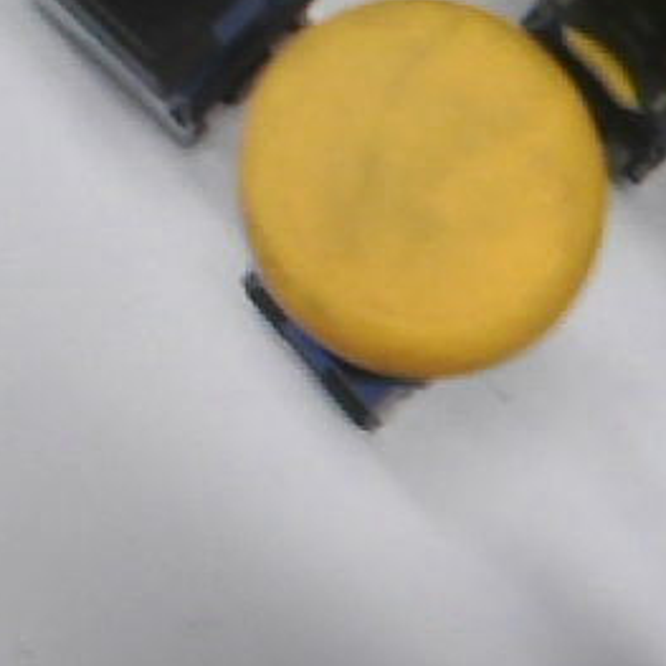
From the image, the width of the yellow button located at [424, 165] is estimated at 3.7 cm.
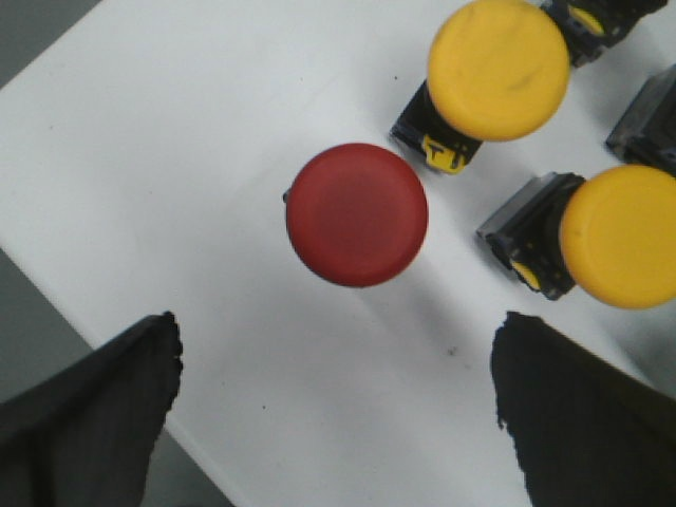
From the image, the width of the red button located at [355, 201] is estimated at 3.7 cm.
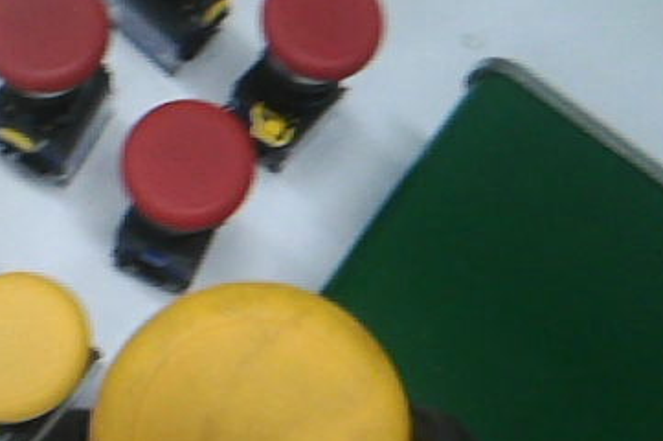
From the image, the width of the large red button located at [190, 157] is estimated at 3.6 cm.
